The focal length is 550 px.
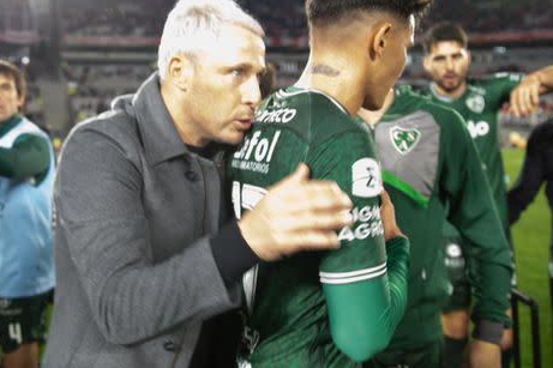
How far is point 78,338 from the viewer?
1.52 m

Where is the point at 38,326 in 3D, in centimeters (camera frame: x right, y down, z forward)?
(-170, 102, 384)

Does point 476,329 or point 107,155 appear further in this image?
point 476,329

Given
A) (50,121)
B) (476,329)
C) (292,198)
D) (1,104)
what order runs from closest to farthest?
(292,198) < (476,329) < (1,104) < (50,121)

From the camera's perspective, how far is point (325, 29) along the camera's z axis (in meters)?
1.67

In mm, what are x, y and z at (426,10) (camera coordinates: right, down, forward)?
(493, -580, 1881)

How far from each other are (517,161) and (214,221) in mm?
22439

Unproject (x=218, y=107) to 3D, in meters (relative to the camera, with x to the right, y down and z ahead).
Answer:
(-0.17, -0.22, 1.57)

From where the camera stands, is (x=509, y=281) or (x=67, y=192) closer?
(x=67, y=192)

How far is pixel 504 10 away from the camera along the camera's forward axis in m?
42.5

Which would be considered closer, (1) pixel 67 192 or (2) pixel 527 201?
(1) pixel 67 192

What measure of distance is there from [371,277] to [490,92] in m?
3.49

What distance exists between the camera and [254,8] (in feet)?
140

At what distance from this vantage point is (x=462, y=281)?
13.7 feet

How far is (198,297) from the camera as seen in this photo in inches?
47.6

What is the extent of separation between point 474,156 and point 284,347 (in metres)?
1.49

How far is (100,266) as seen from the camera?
48.9 inches

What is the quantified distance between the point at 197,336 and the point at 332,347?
0.38 m

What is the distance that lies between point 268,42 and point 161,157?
39.3m

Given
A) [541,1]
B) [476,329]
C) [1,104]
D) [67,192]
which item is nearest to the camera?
[67,192]

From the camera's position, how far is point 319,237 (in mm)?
1115

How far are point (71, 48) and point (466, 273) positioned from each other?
38.4m

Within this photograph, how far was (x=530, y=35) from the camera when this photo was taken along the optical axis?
39628 millimetres
